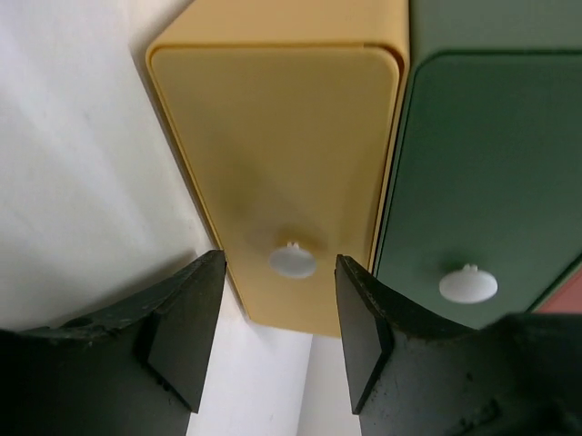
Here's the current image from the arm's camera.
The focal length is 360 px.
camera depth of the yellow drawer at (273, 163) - 12 cm
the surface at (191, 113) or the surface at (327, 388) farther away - the surface at (327, 388)
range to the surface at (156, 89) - 11 cm
